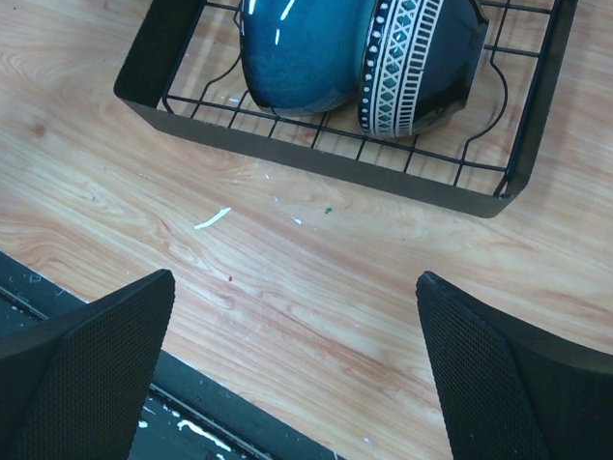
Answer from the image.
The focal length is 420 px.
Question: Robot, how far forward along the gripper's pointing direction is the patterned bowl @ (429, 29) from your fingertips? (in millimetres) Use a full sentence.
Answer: The remaining forward travel before the fingers are even with the patterned bowl @ (429, 29) is 141 millimetres.

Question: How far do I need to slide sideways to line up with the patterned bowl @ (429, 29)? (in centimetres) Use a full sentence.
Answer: The lateral offset of the patterned bowl @ (429, 29) from the gripper fingertips is 6.9 centimetres right.

